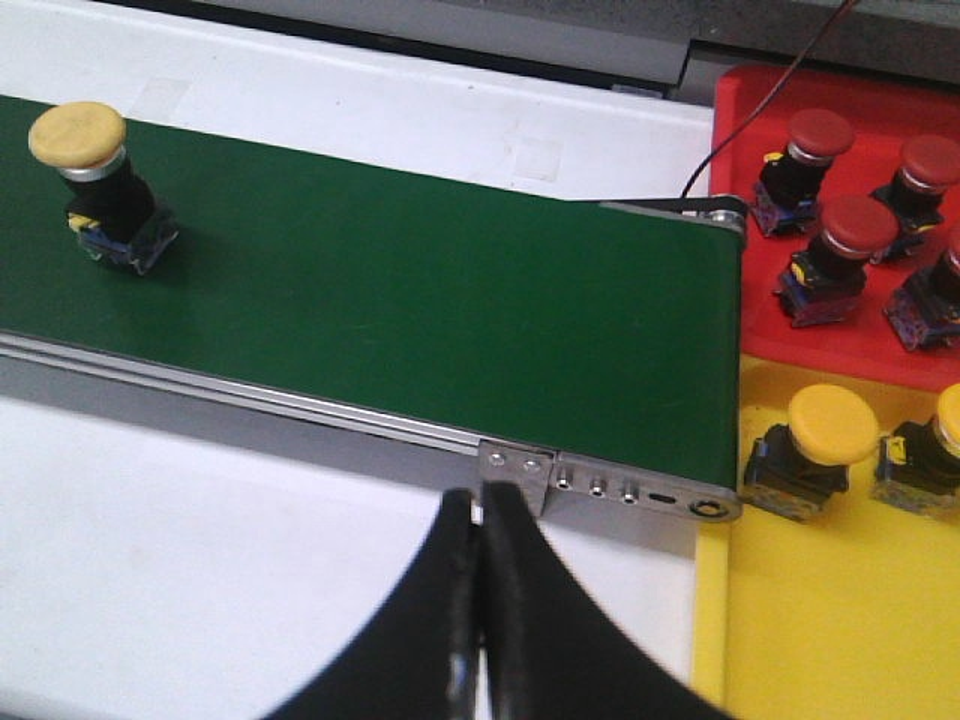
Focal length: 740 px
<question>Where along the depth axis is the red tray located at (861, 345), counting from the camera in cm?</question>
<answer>43.2 cm</answer>
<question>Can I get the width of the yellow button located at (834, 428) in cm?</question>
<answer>3.7 cm</answer>
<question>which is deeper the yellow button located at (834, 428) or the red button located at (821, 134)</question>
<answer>the red button</answer>
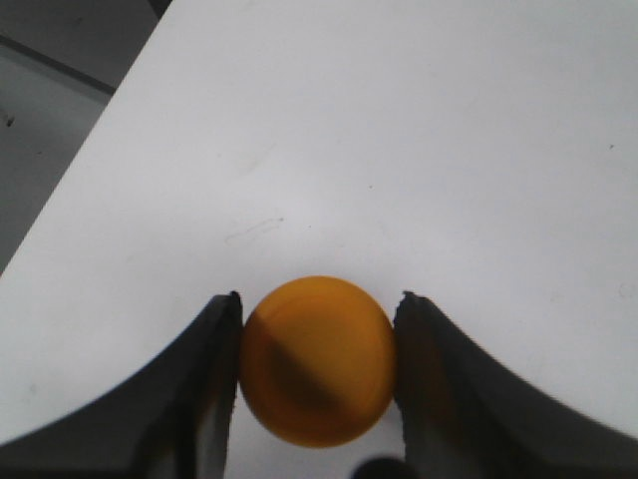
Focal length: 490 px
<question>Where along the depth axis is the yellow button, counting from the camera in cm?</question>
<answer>11.7 cm</answer>
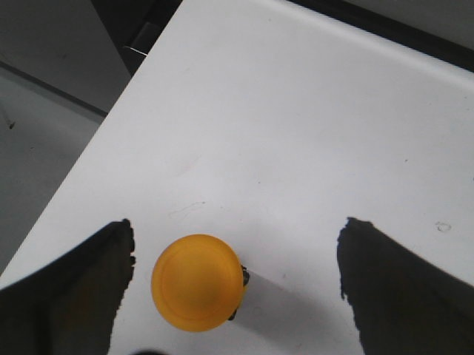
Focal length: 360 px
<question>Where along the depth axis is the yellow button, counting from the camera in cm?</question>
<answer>15.1 cm</answer>
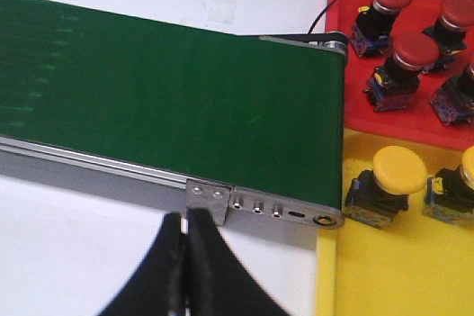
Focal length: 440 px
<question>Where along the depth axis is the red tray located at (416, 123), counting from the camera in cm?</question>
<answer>43.0 cm</answer>
